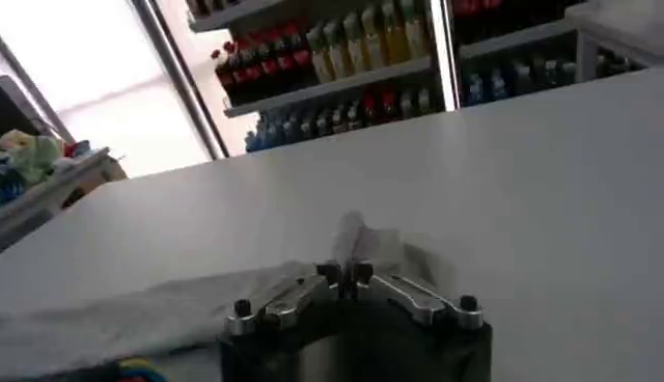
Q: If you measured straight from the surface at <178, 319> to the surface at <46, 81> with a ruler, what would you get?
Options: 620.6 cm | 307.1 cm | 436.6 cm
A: 307.1 cm
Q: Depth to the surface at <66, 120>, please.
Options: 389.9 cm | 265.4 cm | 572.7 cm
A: 265.4 cm
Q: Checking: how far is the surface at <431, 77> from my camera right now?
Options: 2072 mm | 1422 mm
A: 1422 mm
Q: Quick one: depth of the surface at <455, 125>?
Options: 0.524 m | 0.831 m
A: 0.524 m
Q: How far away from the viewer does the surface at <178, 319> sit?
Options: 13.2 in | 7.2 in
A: 13.2 in
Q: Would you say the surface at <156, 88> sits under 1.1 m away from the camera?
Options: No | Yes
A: No
